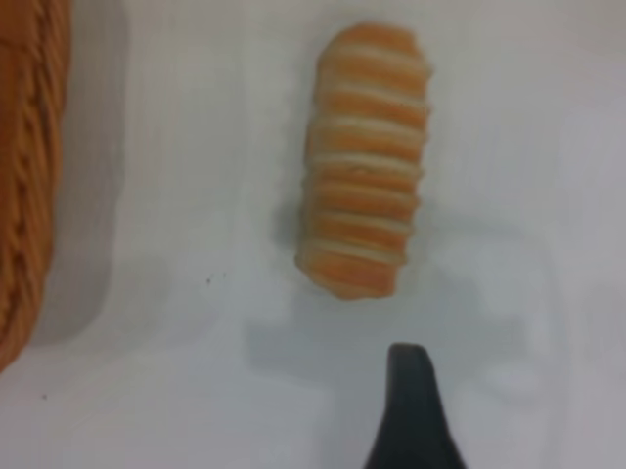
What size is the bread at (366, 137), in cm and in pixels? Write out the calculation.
Actual size ~ 14.4 cm
Edge pixels: (344, 298), (382, 24)
Apparent size = sqrt((382 - 344)**2 + (298 - 24)**2) = 277 px
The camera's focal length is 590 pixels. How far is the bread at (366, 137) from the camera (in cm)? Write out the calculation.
Distance = focal length * actual size / apparent size = 590 * 14.4 / 277 = 30.7 cm
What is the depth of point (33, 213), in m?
0.236
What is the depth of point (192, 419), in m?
0.323
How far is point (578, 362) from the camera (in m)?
0.346
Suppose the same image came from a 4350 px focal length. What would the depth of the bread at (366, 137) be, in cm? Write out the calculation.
Distance = focal length * actual size / apparent size = 4350 * 14.4 / 277 = 226.1 cm
